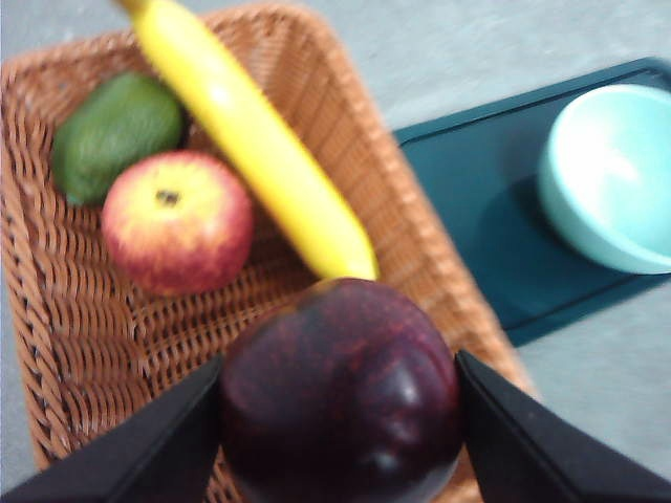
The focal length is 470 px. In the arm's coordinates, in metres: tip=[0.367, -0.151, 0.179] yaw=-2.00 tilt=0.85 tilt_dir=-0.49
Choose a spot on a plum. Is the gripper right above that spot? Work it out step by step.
Plum: pixel (342, 392)
Where the gripper would land: (347, 366)
Offset right in the picture: about -0.003 m
Offset up in the picture: about -0.013 m
Picture right, in the arm's axes = (cos(yaw), sin(yaw)) = (cos(-2.00), sin(-2.00)) = (-0.416, -0.909)
Picture up, in the arm's axes = (-sin(yaw), cos(yaw)) = (0.909, -0.416)
Move = offset right * picture right + offset up * picture up = -0.003 * (-0.416, -0.909) + (-0.013) * (0.909, -0.416) = (-0.011, 0.008) m
New position = tip + move = (0.367, -0.151) + (-0.011, 0.008) = (0.356, -0.143) m
Distance to move = sqrt((-0.011)^2 + 0.008^2) = 0.014 m
Lined up (within 0.02 m)? 0.014 < 0.02, so yes
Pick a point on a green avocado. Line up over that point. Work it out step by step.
Green avocado: pixel (114, 132)
Where the gripper would land: (347, 366)
Offset right in the picture: about -0.112 m
Offset up in the picture: about 0.138 m
Picture right, in the arm's axes = (cos(yaw), sin(yaw)) = (cos(-2.00), sin(-2.00)) = (-0.416, -0.909)
Picture up, in the arm's axes = (-sin(yaw), cos(yaw)) = (0.909, -0.416)
Move = offset right * picture right + offset up * picture up = -0.112 * (-0.416, -0.909) + 0.138 * (0.909, -0.416) = (0.172, 0.044) m
New position = tip + move = (0.367, -0.151) + (0.172, 0.044) = (0.539, -0.107) m
Distance to move = sqrt(0.172^2 + 0.044^2) = 0.178 m
Lined up to begin with (within 0.02 m)? 0.178 >= 0.02, so no
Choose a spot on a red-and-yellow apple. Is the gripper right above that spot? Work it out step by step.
Red-and-yellow apple: pixel (179, 221)
Where the gripper would land: (347, 366)
Offset right in the picture: about -0.070 m
Offset up in the picture: about 0.081 m
Picture right, in the arm's axes = (cos(yaw), sin(yaw)) = (cos(-2.00), sin(-2.00)) = (-0.416, -0.909)
Picture up, in the arm's axes = (-sin(yaw), cos(yaw)) = (0.909, -0.416)
Move = offset right * picture right + offset up * picture up = -0.070 * (-0.416, -0.909) + 0.081 * (0.909, -0.416) = (0.103, 0.030) m
New position = tip + move = (0.367, -0.151) + (0.103, 0.030) = (0.470, -0.121) m
Distance to move = sqrt(0.103^2 + 0.030^2) = 0.107 m
Lined up (within 0.02 m)? 0.107 >= 0.02, so no
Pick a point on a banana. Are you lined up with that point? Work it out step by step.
Banana: pixel (257, 156)
Where the gripper would land: (347, 366)
Offset right in the picture: about -0.042 m
Offset up in the picture: about 0.135 m
Picture right, in the arm's axes = (cos(yaw), sin(yaw)) = (cos(-2.00), sin(-2.00)) = (-0.416, -0.909)
Picture up, in the arm's axes = (-sin(yaw), cos(yaw)) = (0.909, -0.416)
Move = offset right * picture right + offset up * picture up = -0.042 * (-0.416, -0.909) + 0.135 * (0.909, -0.416) = (0.140, -0.018) m
New position = tip + move = (0.367, -0.151) + (0.140, -0.018) = (0.507, -0.169) m
Distance to move = sqrt(0.140^2 + (-0.018)^2) = 0.141 m
Lined up (within 0.02 m)? 0.141 >= 0.02, so no
